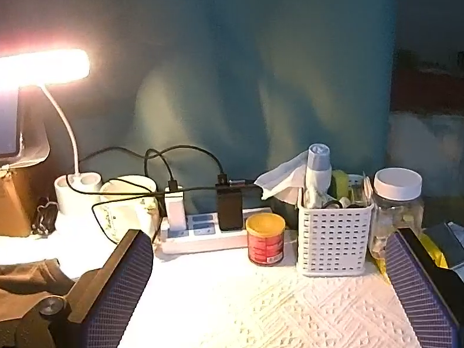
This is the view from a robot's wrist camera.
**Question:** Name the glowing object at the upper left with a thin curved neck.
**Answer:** a desk lamp

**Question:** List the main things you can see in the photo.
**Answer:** lamp, power strip with plugs and black cables, red can with a yellow lid, white basket with items, clear jar with a white lid, dark cloth, gripper fingers

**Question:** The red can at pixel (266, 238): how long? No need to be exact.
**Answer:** 3 inches

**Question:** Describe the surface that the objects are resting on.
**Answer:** They are on a table covered with a white, textured cloth.

